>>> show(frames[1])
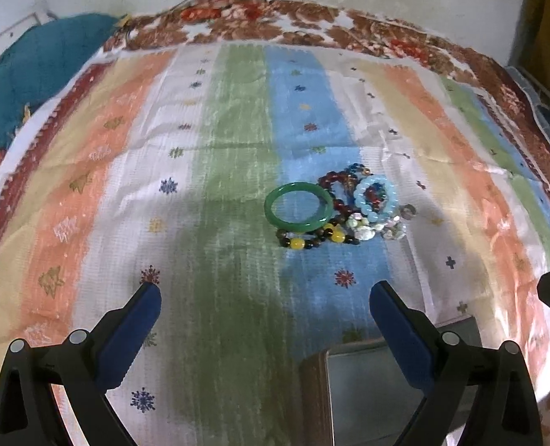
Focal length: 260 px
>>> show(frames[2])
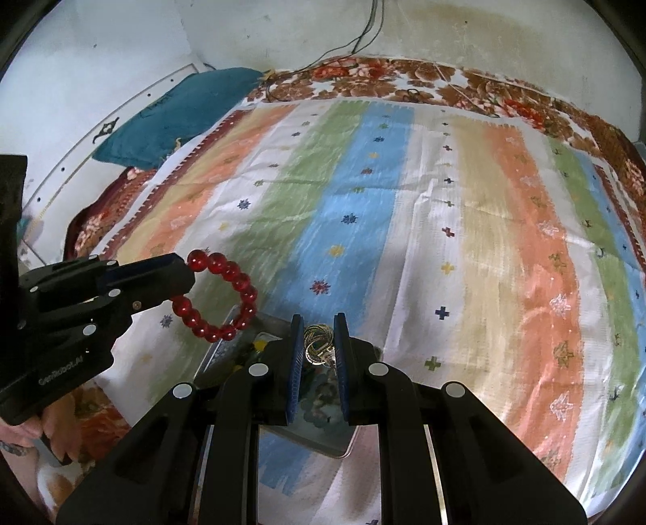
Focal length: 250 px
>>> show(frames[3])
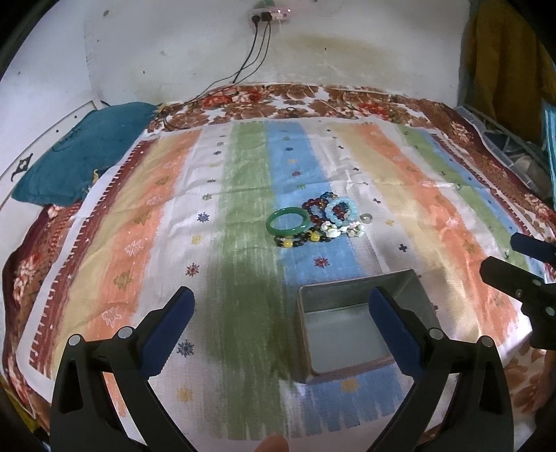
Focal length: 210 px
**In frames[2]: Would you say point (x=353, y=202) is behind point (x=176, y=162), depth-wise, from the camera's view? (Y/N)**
N

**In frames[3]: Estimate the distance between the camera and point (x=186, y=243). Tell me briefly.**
The distance from the camera to point (x=186, y=243) is 0.326 metres.

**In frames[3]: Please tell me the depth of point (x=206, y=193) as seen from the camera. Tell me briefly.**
The z-distance from the camera to point (x=206, y=193) is 0.419 metres.

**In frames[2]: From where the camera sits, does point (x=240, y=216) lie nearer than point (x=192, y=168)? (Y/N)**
Y

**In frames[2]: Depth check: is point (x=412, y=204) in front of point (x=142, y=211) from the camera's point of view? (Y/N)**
Y

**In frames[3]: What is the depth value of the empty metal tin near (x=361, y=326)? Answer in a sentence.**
The photo places the empty metal tin near (x=361, y=326) at a depth of 0.236 metres.

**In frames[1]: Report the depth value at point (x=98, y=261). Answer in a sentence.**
Seen from the camera, point (x=98, y=261) lies at a depth of 0.220 metres.

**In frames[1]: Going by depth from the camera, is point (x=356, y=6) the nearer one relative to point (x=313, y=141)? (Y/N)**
N

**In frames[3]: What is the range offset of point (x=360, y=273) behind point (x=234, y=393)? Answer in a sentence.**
The distance from the camera to point (x=360, y=273) minus the distance to point (x=234, y=393) comes out to 0.115 metres.

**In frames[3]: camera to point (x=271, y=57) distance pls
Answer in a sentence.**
From where the picture was taken, point (x=271, y=57) is about 0.736 metres away.

